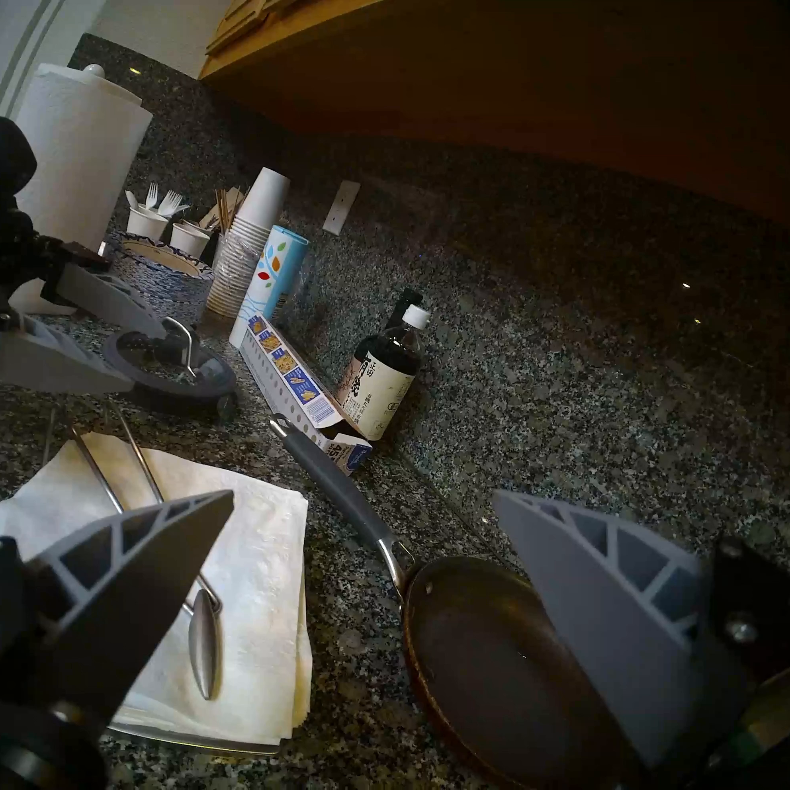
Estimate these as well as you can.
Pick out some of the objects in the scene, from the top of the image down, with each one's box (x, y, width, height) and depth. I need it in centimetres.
1. white paper towel roll: [16, 64, 137, 187]; 36.1 cm
2. white paper cup stack: [206, 229, 56, 88]; 73.2 cm
3. soy sauce bottle: [336, 288, 87, 117]; 53.2 cm
4. soy sauce bottle: [340, 305, 89, 136]; 46.8 cm
5. metal tongs: [64, 401, 158, 299]; 16.5 cm
6. black frying pan: [272, 415, 364, 373]; 27.3 cm

